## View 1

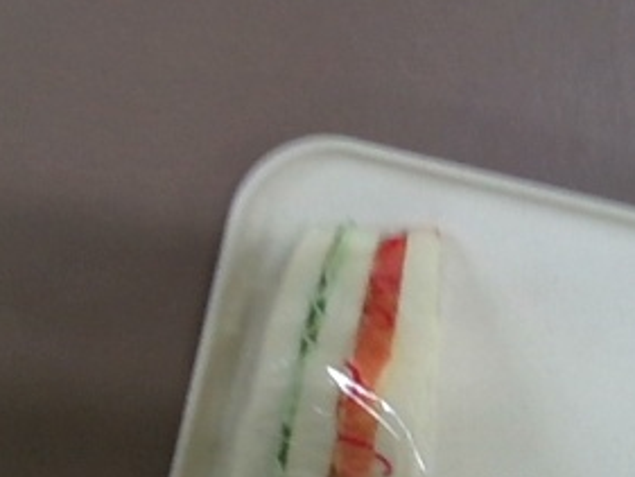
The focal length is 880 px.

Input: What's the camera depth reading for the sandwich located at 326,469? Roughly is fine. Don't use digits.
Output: twenty-seven centimetres
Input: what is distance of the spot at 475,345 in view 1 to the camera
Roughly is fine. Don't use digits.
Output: twenty-nine centimetres
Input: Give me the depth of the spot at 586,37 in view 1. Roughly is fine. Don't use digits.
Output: twenty-eight centimetres
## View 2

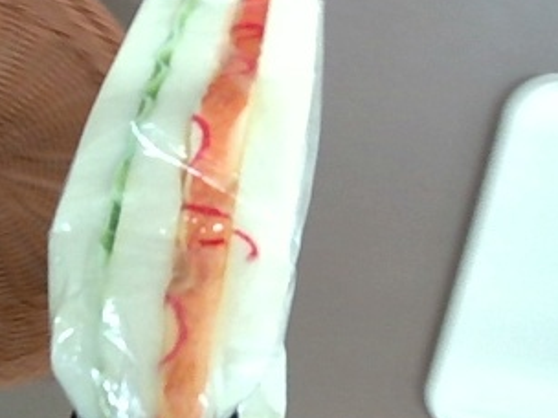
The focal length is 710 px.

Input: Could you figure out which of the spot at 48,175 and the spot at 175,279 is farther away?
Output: the spot at 48,175
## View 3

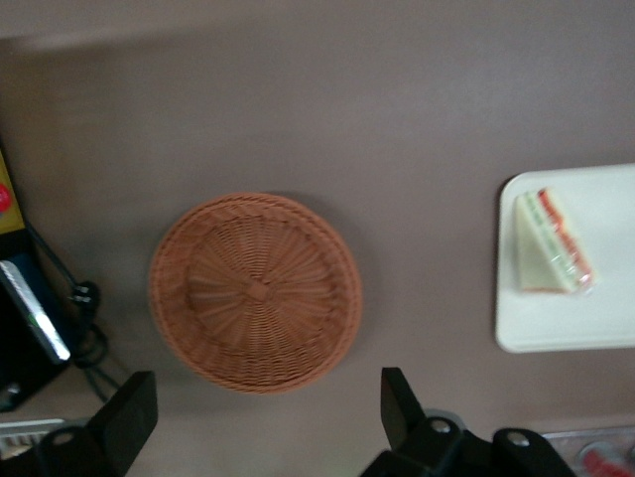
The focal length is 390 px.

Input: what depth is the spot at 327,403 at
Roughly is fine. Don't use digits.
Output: sixty-two centimetres
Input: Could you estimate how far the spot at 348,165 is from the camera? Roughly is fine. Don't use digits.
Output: fifty-three centimetres
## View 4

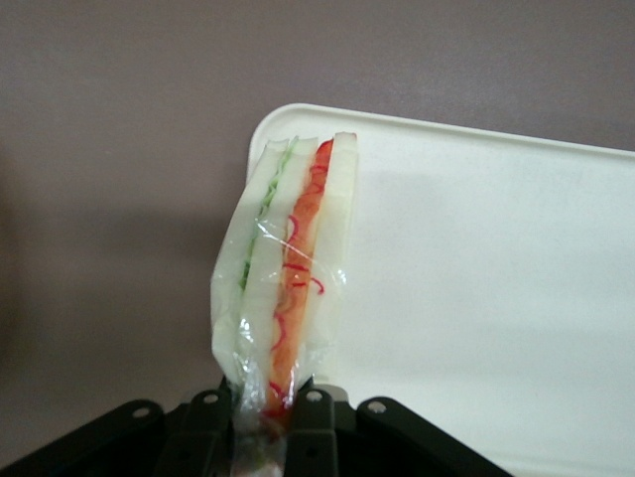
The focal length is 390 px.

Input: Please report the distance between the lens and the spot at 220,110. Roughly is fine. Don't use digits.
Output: twenty-seven centimetres
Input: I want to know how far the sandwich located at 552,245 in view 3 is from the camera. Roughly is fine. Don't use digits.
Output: fifty-two centimetres
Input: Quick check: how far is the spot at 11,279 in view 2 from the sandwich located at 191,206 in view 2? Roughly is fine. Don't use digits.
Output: forty centimetres
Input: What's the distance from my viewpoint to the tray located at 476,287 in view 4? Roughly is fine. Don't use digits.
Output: twenty-eight centimetres
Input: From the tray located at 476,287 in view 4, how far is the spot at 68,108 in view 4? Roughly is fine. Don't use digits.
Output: thirty-two centimetres
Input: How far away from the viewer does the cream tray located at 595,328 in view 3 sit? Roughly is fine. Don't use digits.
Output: fifty-six centimetres
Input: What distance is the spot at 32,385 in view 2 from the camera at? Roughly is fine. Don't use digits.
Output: fifty-three centimetres
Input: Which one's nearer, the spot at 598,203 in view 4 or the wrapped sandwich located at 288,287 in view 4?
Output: the wrapped sandwich located at 288,287 in view 4
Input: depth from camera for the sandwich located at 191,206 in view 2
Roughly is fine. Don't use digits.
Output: thirteen centimetres
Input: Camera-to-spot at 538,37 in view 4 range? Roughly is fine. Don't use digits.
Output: twenty-five centimetres
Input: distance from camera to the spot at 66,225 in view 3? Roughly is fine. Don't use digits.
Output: fifty-six centimetres
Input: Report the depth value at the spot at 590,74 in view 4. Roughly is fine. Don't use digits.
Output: twenty-six centimetres
